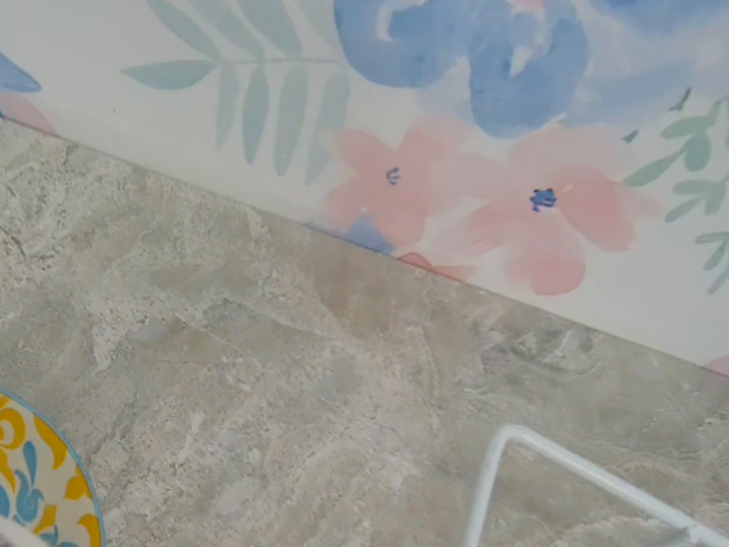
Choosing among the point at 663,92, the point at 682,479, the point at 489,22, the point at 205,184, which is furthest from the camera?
the point at 682,479

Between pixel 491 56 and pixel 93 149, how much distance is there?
0.608 ft

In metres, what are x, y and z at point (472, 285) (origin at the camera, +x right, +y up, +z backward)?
(0.052, -0.009, -0.403)

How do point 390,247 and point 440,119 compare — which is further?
point 390,247

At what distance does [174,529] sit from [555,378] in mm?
216

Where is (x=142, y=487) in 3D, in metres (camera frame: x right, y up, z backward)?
(-0.091, -0.082, -0.263)

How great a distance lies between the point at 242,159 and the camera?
1.152 ft

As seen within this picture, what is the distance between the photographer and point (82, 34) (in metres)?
0.306

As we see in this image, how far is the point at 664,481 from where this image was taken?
15.10 inches

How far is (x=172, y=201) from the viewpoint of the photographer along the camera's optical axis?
0.346 m

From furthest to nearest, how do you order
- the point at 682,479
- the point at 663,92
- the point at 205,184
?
1. the point at 682,479
2. the point at 205,184
3. the point at 663,92

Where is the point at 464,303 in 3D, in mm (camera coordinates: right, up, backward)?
(47, -17, -390)

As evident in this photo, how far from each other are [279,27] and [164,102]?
0.066 m

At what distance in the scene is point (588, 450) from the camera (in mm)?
373

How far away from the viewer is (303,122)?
1.104ft

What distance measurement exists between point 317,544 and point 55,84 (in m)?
0.239

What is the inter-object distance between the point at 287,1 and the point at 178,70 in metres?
0.058

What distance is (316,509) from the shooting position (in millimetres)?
293

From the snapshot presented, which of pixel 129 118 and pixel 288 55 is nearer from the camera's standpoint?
pixel 288 55

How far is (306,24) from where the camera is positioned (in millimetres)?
303

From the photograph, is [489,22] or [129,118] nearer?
[489,22]

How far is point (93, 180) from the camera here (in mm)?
332

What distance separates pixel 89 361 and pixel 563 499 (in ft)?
0.758
